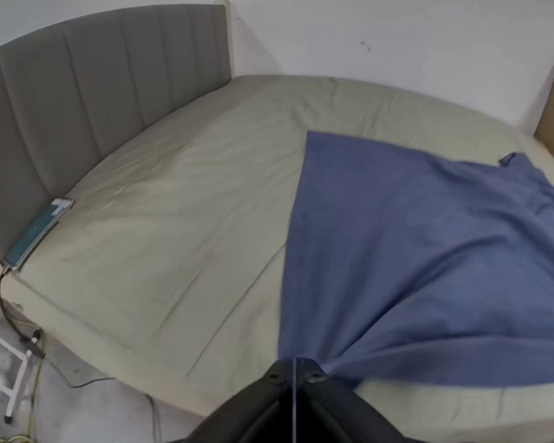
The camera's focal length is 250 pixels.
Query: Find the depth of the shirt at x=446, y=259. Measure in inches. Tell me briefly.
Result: Looks like 9.5 inches.
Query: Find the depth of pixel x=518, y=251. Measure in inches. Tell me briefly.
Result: Looks like 9.4 inches.
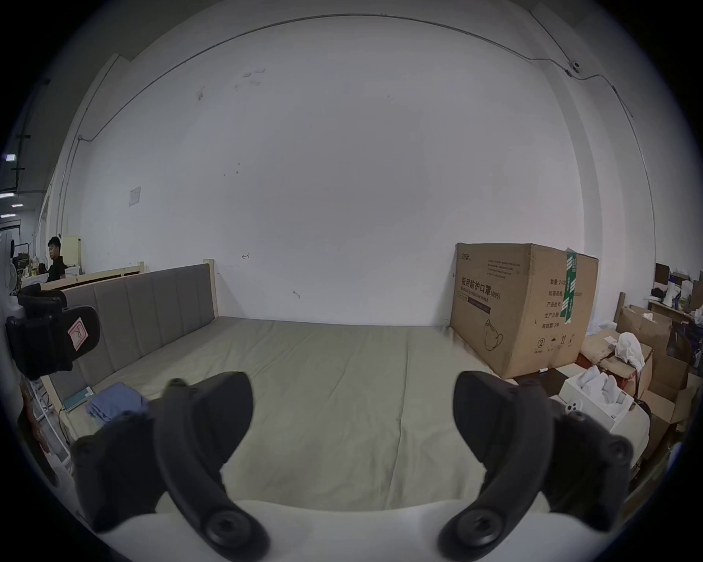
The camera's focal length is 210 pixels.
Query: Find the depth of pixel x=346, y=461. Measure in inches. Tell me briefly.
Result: Looks like 13.1 inches.
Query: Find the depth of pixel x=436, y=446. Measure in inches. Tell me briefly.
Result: Looks like 13.9 inches.
